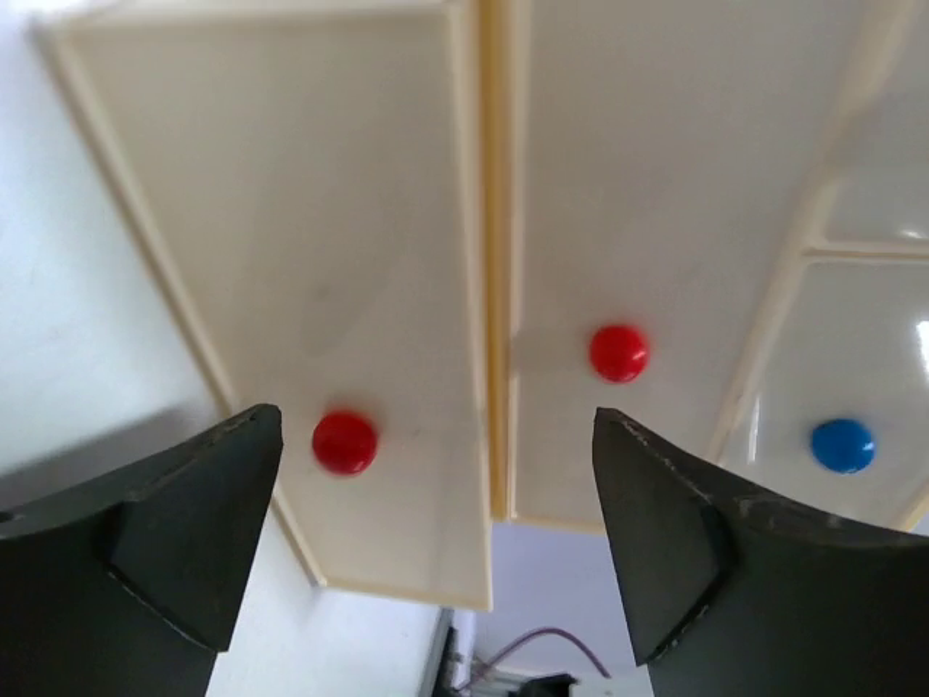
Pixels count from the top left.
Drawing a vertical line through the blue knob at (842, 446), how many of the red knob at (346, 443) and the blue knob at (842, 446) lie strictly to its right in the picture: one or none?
None.
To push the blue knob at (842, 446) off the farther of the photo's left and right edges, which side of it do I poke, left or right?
Right.
